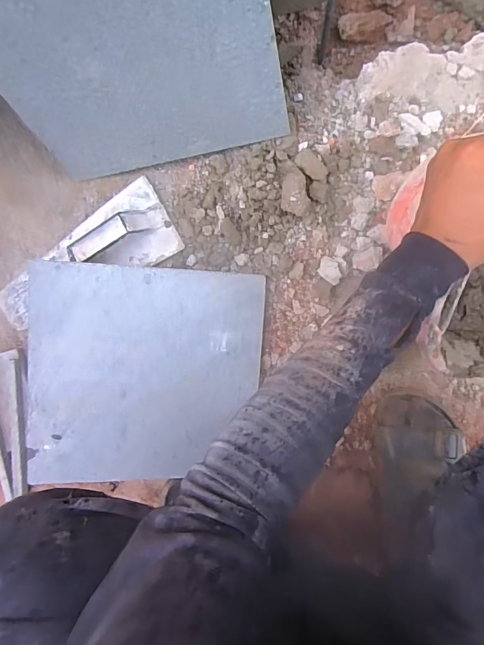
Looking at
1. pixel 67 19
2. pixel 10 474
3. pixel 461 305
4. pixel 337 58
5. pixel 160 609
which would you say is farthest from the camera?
pixel 10 474

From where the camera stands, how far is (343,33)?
1.603 feet

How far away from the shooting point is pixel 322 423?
286mm

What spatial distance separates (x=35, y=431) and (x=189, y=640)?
0.39 m

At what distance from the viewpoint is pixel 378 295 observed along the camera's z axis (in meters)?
0.28

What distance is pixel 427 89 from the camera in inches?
18.54

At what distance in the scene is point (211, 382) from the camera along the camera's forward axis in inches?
21.81

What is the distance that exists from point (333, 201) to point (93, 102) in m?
0.30

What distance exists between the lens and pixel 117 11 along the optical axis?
359 mm

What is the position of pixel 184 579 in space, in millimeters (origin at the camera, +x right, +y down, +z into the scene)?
(-33, 146, 228)

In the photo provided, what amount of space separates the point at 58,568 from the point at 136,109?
44.2cm

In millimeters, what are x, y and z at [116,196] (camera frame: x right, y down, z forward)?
(-172, -173, 551)

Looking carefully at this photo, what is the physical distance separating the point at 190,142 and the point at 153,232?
0.12 meters

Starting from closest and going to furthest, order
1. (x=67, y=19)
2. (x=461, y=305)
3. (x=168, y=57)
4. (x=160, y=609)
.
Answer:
(x=160, y=609) < (x=67, y=19) < (x=168, y=57) < (x=461, y=305)

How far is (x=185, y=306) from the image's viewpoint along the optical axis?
0.54 m

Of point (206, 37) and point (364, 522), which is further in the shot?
point (364, 522)

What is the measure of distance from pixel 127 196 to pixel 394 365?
0.44 m

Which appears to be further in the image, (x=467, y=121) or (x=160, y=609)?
(x=467, y=121)

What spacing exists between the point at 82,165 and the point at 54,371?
273 mm

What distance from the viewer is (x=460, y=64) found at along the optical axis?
457 mm

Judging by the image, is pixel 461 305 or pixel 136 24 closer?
pixel 136 24

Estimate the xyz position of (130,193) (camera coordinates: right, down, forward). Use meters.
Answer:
(-0.153, -0.177, 0.550)

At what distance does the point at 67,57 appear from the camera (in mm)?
390
